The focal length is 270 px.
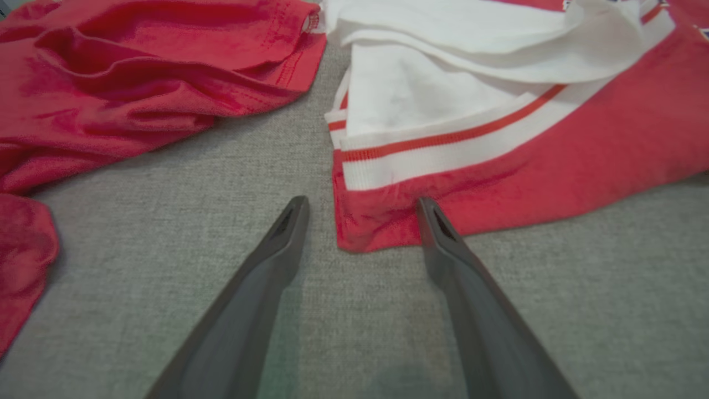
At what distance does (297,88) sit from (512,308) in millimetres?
125

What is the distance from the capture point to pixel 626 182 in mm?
98

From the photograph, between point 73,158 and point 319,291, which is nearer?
point 319,291

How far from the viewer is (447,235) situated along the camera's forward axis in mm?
86

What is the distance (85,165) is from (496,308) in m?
0.164

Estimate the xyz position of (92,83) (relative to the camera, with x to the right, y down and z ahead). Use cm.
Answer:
(-9.2, -3.9, 9.2)

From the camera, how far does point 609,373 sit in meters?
0.075

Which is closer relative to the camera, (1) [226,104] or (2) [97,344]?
(2) [97,344]

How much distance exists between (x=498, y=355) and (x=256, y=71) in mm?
148

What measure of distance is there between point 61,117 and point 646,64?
262mm

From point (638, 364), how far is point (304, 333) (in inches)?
4.04

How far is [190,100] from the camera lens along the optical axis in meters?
0.106

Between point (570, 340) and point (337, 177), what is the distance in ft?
0.302

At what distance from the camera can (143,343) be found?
0.283 ft

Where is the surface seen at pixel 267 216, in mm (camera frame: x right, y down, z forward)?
(-33, 10, 104)

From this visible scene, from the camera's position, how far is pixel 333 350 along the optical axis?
8.3 centimetres

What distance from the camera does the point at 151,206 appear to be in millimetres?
109

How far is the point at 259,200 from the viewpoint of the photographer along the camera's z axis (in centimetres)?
10.8

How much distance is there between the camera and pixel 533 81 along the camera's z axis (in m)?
0.101

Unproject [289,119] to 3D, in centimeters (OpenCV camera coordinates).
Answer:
(-3.0, -3.4, 12.7)
